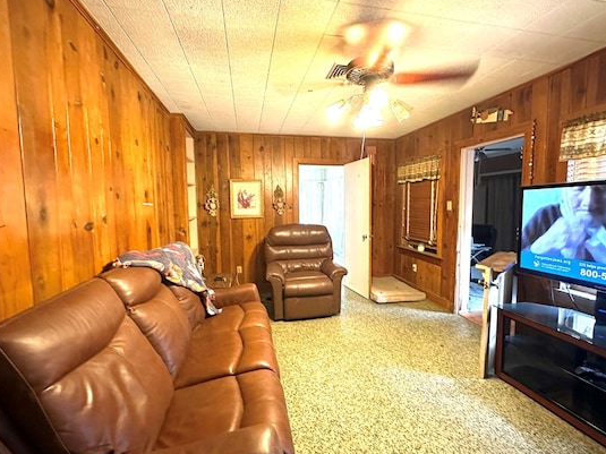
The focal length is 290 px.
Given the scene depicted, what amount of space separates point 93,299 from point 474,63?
282 cm

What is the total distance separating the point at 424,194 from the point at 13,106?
405cm

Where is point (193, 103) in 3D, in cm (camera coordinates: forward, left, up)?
(313, 115, 131)

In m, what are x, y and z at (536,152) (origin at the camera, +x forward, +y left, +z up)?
(2.45, -2.04, 0.65)

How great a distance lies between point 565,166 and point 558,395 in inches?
66.2

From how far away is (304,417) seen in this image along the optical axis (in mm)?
1812

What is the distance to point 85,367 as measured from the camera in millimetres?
998

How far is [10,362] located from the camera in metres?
0.79

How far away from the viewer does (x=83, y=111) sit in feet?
5.23

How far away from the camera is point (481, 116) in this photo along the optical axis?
2.94 metres

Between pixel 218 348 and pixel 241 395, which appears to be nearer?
pixel 241 395

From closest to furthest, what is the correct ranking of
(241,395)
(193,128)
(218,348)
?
(241,395), (218,348), (193,128)

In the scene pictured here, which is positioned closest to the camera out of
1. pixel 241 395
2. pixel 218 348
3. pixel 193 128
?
pixel 241 395

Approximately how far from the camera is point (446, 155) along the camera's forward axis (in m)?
3.55

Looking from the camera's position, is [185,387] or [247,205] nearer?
[185,387]

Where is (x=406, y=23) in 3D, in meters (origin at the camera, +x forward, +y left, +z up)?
(1.68, -0.61, 1.19)

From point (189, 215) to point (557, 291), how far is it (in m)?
3.93

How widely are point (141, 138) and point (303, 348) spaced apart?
2307 millimetres

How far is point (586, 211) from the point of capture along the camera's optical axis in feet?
5.80

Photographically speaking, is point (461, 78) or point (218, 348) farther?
point (461, 78)

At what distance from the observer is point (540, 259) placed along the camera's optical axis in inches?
80.0

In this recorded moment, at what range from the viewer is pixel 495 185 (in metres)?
5.29

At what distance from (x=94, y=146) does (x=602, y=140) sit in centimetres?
331
